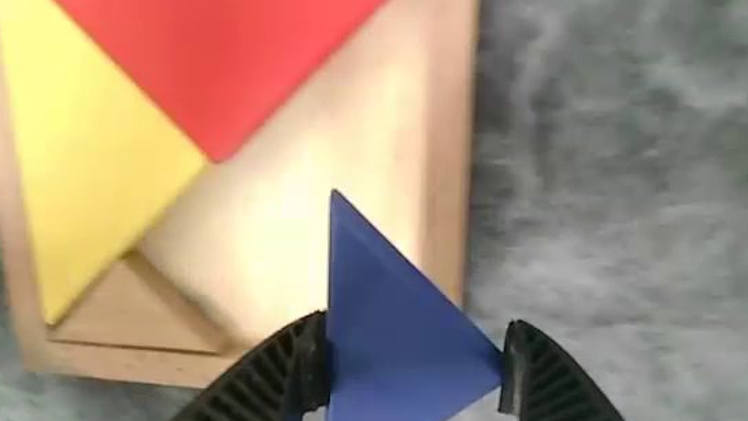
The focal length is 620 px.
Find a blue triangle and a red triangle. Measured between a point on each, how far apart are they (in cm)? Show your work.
Blue triangle: pixel (413, 362), depth ≈ 11.8 cm
Red triangle: pixel (218, 28), depth ≈ 14.2 cm
Offset across the image ≈ 8.4 cm
Depth offset = 14.2 - 11.8 = 2.4 cm
Distance = √(offset across the image² + depth offset²) = √(8.4² + 2.4²) = 8.7 cm
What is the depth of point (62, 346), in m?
0.171
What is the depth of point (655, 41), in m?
0.141
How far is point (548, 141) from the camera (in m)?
0.149
